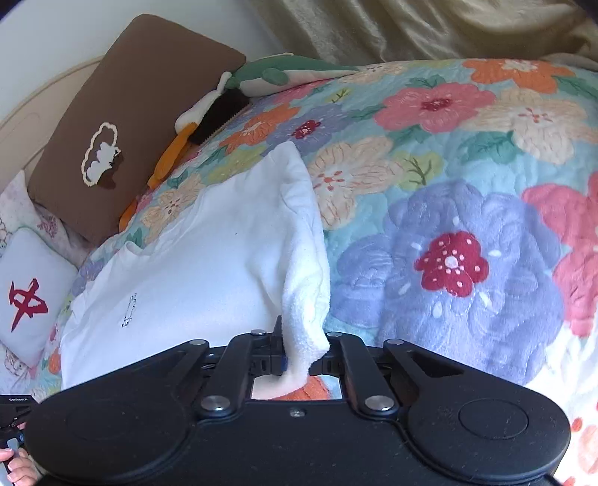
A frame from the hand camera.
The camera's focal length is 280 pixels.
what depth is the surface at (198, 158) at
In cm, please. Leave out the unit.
56.4
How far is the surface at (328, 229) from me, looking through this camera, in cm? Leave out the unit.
23.8
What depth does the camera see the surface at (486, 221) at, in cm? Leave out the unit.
14.9
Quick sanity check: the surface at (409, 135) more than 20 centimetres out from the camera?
Yes
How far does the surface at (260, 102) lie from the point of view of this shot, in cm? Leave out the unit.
62.5
